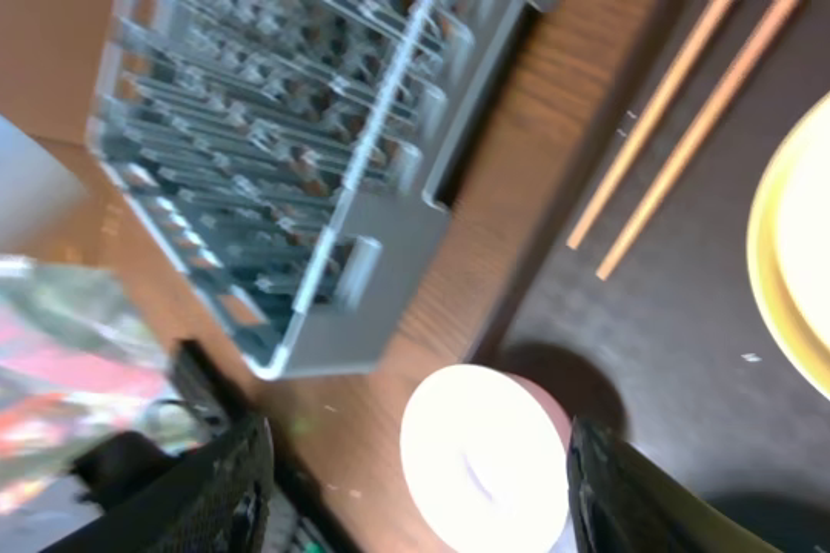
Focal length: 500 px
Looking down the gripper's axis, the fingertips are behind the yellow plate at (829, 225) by fifteen centimetres.
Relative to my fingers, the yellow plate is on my right.
